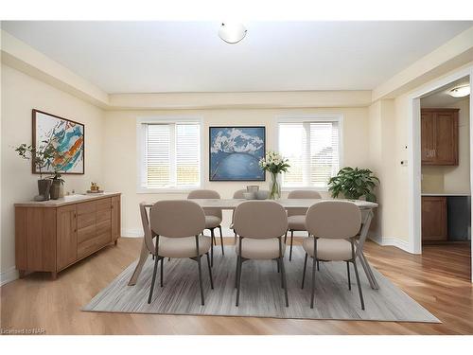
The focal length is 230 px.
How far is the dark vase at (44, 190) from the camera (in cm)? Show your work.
Edges: (45, 178), (45, 200)
Physical size ≈ 27.9 cm
Size in the image = 200 - 178 = 22 px
Distance = focal length · physical size / size in the image = 230 · 27.9 / 22 = 291.7 cm
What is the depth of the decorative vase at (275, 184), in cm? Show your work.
Edges: (275, 173), (275, 199)
Physical size ≈ 33.6 cm
Size in the image = 199 - 173 = 26 px
Distance = focal length · physical size / size in the image = 230 · 33.6 / 26 = 297.2 cm
